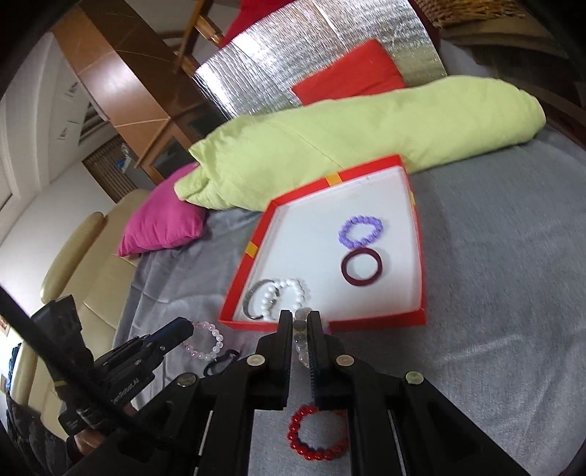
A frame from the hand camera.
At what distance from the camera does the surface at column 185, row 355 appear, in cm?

32.4 cm

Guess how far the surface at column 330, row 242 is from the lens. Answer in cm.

30.0 cm

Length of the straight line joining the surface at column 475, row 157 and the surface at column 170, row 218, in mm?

752 mm

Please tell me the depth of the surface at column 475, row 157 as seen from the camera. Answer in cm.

24.8 cm

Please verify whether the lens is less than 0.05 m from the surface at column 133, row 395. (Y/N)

N

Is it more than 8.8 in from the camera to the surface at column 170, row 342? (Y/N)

N

